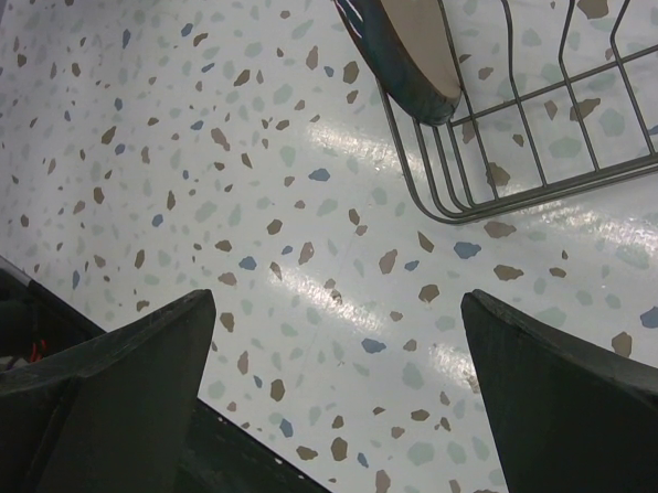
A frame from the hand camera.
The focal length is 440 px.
**Question:** Which one is closer up, the point at (144,246) or the point at (562,209)?
**Answer:** The point at (562,209).

**Question:** what depth is the point at (45,174) at
**Answer:** 0.529 m.

**Question:** What's the camera's distance to the point at (162,68)?
**Answer:** 0.453 m.

**Question:** In this picture, how far from the camera is the point at (609,340)?
**Answer:** 0.269 m.

**Question:** distance from the point at (116,168) to the point at (45,174)?
**Answer:** 0.124 m.

**Question:** Tell me how far into the scene the point at (116,168) sits, measured from the camera.
**Answer:** 0.475 m.

